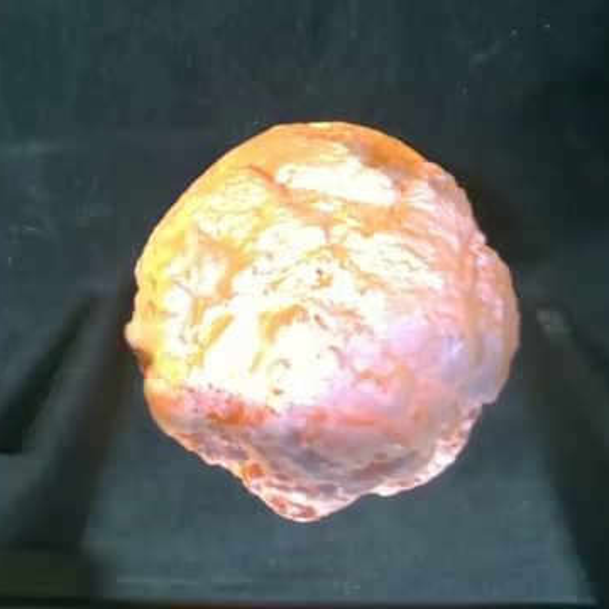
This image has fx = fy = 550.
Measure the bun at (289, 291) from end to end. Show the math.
True size ≈ 6.9 cm
Opposite edges: (171, 207), (474, 423)
Apparent size = √((474 − 171)² + (423 − 207)²) = 372 px
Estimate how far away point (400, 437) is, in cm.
9.0
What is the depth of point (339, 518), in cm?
18.2
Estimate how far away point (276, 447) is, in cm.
9.1
